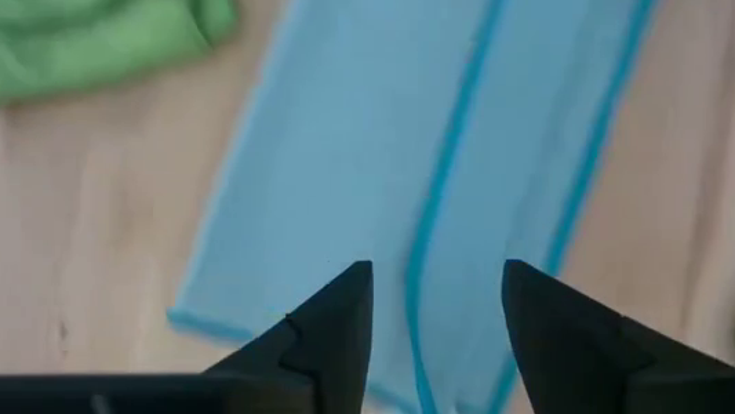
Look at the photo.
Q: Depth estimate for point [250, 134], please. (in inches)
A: Around 10 inches.
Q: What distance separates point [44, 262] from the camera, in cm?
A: Around 26 centimetres.
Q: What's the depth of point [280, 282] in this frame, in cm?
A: Around 24 centimetres.
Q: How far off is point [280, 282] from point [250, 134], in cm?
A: Around 8 centimetres.
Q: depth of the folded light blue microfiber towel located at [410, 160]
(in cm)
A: Around 23 centimetres.
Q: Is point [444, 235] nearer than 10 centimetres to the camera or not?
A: Nope.
